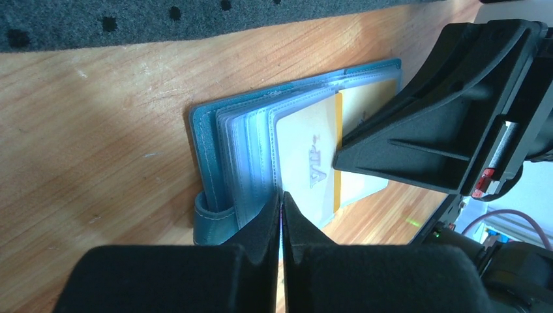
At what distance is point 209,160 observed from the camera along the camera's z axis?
0.13m

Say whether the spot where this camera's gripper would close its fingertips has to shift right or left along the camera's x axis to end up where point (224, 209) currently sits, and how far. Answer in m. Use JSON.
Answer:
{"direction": "left", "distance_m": 0.028}

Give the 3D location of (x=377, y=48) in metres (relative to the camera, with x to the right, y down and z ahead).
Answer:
(0.065, -0.075, 0.188)

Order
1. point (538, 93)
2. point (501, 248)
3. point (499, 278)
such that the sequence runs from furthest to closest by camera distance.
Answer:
point (501, 248)
point (499, 278)
point (538, 93)

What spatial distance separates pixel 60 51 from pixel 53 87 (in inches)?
0.46

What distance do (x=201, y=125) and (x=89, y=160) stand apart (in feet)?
0.14

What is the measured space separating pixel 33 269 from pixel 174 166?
2.40 inches

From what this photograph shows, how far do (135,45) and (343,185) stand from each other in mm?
144

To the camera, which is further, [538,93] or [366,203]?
[366,203]

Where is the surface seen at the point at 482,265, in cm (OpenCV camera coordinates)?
(24.3, 12.8, 33.6)

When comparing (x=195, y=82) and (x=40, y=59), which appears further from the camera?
(x=195, y=82)

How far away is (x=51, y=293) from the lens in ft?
0.35

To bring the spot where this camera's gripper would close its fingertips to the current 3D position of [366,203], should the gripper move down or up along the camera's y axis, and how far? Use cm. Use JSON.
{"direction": "down", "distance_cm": 2.1}

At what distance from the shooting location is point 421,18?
0.690 ft

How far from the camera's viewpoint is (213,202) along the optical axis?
0.443 ft

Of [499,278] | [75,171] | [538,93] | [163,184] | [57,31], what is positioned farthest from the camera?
[499,278]

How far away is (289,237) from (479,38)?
0.16m

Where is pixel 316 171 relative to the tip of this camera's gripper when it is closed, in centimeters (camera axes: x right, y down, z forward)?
(2.1, -1.2, 1.7)

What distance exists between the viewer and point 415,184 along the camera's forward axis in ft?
0.58

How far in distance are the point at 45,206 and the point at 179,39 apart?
7.5 centimetres

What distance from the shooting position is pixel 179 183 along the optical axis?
12.7 centimetres

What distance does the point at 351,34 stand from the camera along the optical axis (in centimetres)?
16.7

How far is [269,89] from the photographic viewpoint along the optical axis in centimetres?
14.1

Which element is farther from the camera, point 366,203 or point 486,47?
point 366,203

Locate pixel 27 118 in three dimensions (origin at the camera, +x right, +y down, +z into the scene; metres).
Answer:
(-0.079, -0.013, 0.086)

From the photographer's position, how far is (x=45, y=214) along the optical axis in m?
0.10

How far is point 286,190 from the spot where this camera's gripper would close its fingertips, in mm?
5
